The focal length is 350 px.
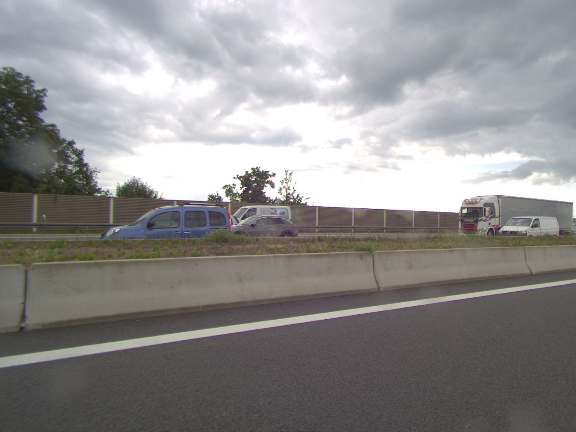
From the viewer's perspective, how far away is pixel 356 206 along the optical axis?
4185 cm

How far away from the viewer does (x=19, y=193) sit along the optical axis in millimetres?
27207

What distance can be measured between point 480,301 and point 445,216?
4678 centimetres

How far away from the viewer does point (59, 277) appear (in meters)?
5.03

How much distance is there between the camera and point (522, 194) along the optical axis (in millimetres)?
34039

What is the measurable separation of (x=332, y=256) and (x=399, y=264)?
191cm

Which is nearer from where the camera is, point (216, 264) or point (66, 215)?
point (216, 264)

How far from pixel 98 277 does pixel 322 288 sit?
148 inches

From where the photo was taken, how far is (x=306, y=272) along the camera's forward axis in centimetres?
688

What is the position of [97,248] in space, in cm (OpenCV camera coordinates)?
(-385, 62, 737)

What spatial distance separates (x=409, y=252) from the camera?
8201mm

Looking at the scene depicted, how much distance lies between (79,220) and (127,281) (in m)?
27.4

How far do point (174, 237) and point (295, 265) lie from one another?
4334 millimetres

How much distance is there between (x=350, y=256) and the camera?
740 cm

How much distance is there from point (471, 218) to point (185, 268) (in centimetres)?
3233

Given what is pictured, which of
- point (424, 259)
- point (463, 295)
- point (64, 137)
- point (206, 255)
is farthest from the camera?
point (64, 137)

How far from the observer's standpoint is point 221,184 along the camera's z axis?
51.1 m

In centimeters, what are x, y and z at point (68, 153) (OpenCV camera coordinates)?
(-2253, -620, 3785)

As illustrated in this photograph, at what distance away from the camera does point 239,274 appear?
621 cm

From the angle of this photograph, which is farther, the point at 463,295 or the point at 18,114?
the point at 18,114

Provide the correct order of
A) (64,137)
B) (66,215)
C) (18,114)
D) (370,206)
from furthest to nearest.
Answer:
1. (370,206)
2. (64,137)
3. (18,114)
4. (66,215)

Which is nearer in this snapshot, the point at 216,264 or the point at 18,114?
the point at 216,264

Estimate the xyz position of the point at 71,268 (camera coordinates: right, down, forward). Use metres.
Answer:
(-3.03, 0.71, 5.15)
